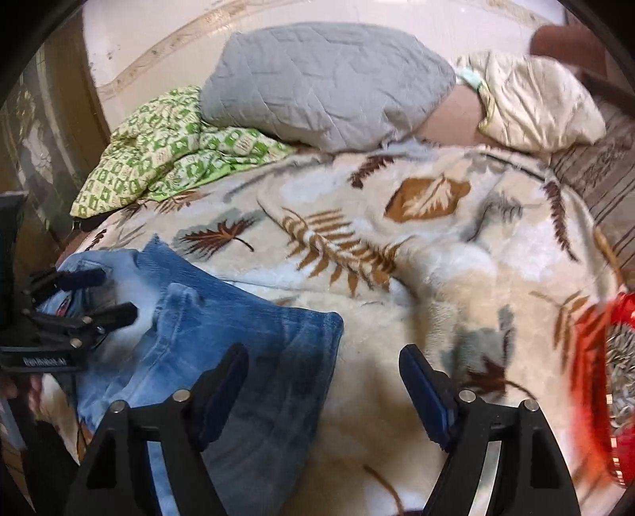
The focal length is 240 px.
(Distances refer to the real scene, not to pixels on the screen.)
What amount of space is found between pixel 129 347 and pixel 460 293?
0.274 m

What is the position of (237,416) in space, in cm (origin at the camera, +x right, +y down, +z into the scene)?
(-5.2, 8.7, 13.0)

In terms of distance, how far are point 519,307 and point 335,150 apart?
1.234 ft

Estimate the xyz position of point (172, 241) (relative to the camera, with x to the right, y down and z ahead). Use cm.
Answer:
(-22.4, -5.6, 31.6)

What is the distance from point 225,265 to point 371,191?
8.35 inches

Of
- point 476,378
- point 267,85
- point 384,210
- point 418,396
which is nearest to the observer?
point 418,396

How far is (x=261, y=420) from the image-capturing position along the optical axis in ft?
0.412

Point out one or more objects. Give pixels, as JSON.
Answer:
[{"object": "jeans", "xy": [238, 337]}, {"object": "red tray", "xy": [619, 377]}]

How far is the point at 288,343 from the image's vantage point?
14.4 centimetres

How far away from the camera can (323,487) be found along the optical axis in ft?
0.350

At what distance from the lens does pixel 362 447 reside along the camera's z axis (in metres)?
0.122

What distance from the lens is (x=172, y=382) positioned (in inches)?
5.90

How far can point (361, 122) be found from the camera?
13.75 inches

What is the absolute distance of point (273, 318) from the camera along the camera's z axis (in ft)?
0.510

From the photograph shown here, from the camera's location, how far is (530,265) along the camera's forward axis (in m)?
0.193

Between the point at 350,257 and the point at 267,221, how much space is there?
0.451 ft

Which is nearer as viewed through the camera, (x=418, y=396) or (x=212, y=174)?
(x=418, y=396)

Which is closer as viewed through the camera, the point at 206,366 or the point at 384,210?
the point at 206,366
